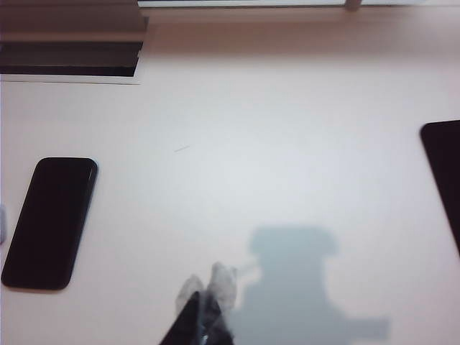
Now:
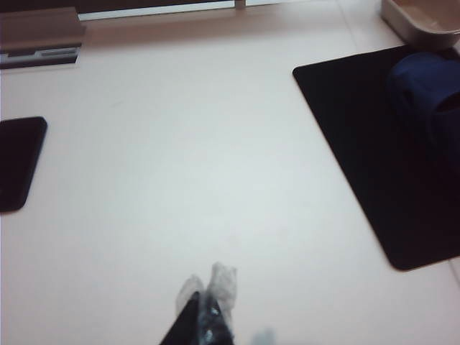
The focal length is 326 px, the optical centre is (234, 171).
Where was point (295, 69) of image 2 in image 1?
[423, 127]
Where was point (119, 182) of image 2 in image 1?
[179, 272]
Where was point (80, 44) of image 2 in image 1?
[140, 45]
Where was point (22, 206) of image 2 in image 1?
[67, 284]
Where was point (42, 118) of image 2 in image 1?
[91, 160]
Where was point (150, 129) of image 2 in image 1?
[220, 194]
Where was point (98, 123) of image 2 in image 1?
[157, 175]
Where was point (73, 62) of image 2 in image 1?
[131, 75]
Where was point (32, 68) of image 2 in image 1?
[82, 77]
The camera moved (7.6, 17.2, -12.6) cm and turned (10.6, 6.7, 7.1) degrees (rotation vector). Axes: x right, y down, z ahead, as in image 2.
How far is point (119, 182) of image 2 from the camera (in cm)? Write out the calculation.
Match in image 1: (179, 272)
Lens distortion: small
With the camera's turn undone = (179, 272) rotated by (-10.6, -6.7, -7.1) degrees = (151, 356)
Shift in y = 356 − 182 = 174 px
Pixels from centre = 356 − 171 = 185 px
Depth = (focal length × move down − pixels from centre × move ahead) / shift = (326 × 17.2 − 185 × (-12.6)) / 174 = (5607.2 − (-2331)) / 174 = 7938.2 / 174 = 45.6 cm
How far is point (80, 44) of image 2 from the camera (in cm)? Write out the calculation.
Match in image 1: (140, 45)
Lens distortion: small
With the camera's turn undone = (140, 45) rotated by (-10.6, -6.7, -7.1) degrees = (92, 121)
Shift in y = 121 − 44 = 77 px
Pixels from centre = 121 − 171 = -50 px
Depth = (focal length × move down − pixels from centre × move ahead) / shift = (326 × 17.2 − (-50) × (-12.6)) / 77 = (5607.2 − 630) / 77 = 4977.2 / 77 = 64.6 cm
